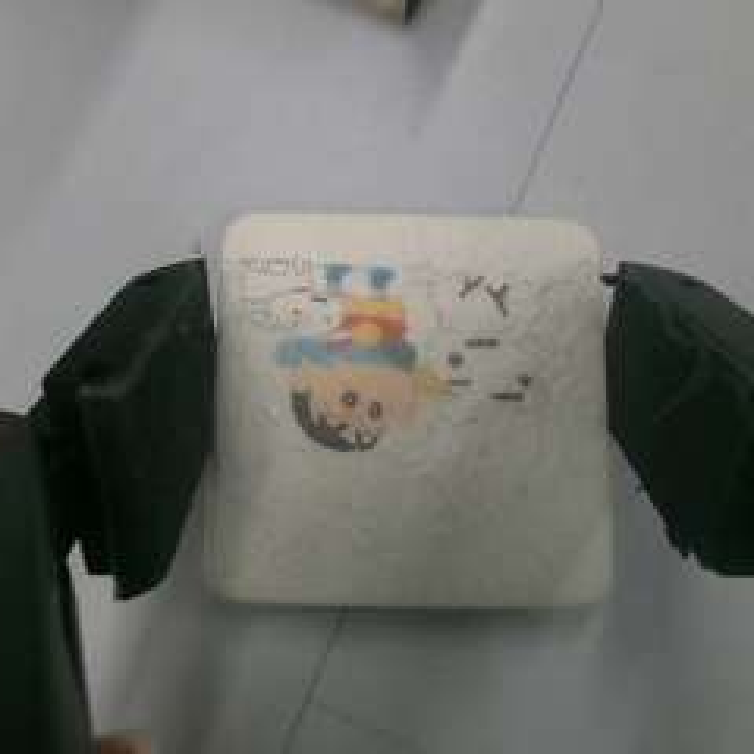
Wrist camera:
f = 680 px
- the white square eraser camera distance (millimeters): 88
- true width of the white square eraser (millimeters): 51
